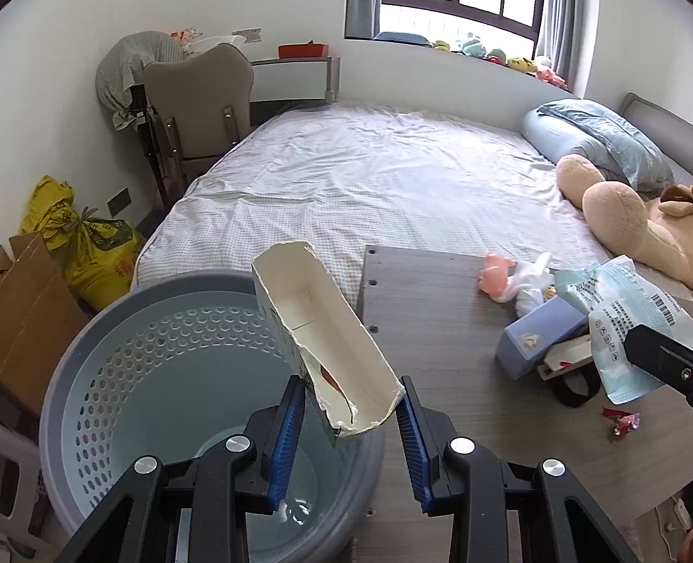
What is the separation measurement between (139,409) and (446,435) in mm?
314

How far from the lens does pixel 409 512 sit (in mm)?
147

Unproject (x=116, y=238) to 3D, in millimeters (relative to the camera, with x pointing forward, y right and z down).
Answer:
(950, -885, -196)

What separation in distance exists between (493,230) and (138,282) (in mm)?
682

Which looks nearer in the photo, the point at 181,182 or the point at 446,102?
the point at 181,182

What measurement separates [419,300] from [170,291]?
0.766 feet

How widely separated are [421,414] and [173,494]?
7.6 cm

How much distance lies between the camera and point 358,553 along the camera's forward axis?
12.8cm

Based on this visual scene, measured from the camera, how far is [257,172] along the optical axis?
0.707 metres

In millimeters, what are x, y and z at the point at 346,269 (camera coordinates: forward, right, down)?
(456, 0, -17)

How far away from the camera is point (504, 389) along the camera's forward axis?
214 mm

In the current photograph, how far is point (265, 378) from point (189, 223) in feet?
1.263

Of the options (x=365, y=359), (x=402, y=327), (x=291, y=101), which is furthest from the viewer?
(x=291, y=101)

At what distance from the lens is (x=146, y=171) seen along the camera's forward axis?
1366 mm

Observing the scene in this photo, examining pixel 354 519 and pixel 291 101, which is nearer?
pixel 354 519

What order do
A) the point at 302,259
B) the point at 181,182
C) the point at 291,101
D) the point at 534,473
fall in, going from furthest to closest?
the point at 291,101 → the point at 181,182 → the point at 302,259 → the point at 534,473

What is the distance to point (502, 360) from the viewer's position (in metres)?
0.230

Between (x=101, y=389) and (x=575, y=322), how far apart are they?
0.413 metres

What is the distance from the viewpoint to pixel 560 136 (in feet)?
3.345

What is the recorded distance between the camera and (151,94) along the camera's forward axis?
897 millimetres

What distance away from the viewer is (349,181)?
68.0cm

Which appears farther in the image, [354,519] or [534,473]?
[354,519]

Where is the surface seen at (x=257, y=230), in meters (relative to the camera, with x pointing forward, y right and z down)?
(0.517, -0.154, -0.090)
